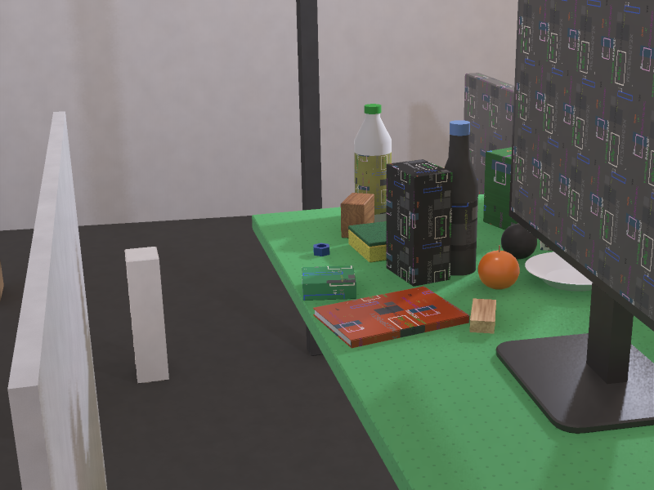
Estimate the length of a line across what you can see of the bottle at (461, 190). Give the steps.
True span: about 23.6 cm
Edges: (457, 120), (467, 274)
Span in the image = sqrt((467 - 457)^2 + (274 - 120)^2) = 154 px
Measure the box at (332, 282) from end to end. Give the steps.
True span: about 7.6 cm
Edges: (303, 283), (356, 282)
Span in the image = sqrt((356 - 303)^2 + (283 - 282)^2) = 53 px
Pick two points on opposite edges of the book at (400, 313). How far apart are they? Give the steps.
True span: about 17.9 cm
Edges: (328, 328), (451, 304)
Span in the image = sqrt((451 - 328)^2 + (328 - 304)^2) = 125 px
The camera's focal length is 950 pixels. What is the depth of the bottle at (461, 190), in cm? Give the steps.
Depth = focal length * true span / span in the image = 950 * 23.6 / 154 = 145.6 cm
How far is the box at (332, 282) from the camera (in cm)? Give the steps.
Depth = focal length * true span / span in the image = 950 * 7.6 / 53 = 136.2 cm
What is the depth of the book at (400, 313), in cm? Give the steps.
Depth = focal length * true span / span in the image = 950 * 17.9 / 125 = 136.0 cm
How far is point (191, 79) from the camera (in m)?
4.72
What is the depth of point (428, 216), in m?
1.38
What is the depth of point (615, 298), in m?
1.02
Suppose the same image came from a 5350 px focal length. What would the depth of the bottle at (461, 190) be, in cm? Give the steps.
Depth = focal length * true span / span in the image = 5350 * 23.6 / 154 = 819.9 cm
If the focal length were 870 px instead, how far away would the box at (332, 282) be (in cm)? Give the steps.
Depth = focal length * true span / span in the image = 870 * 7.6 / 53 = 124.8 cm
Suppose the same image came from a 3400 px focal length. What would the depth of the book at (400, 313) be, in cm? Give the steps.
Depth = focal length * true span / span in the image = 3400 * 17.9 / 125 = 486.9 cm
